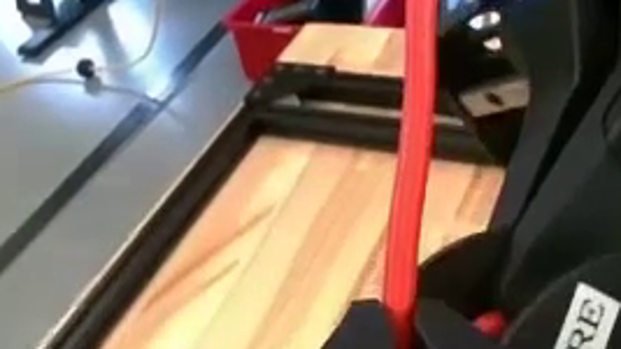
how far away is point 222,45 from the camera in this shot
Give it in cm. Return JSON. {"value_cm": 252.5}
Where along the depth axis is point 19,59, counting from the camera in cm? Return JSON. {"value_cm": 271.4}
I'm trying to tell which is farther from the camera, point 501,73 or point 296,75. Return JSON. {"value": "point 296,75"}
In terms of distance to the camera, which is greater: point 250,182 or point 429,333? Return JSON. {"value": "point 250,182"}
For this image, determine the depth of point 1,236. Give it in cm. Return JSON. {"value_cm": 196.1}
What distance separates point 429,333 from point 19,59 in cm? Return JSON. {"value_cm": 285.9}
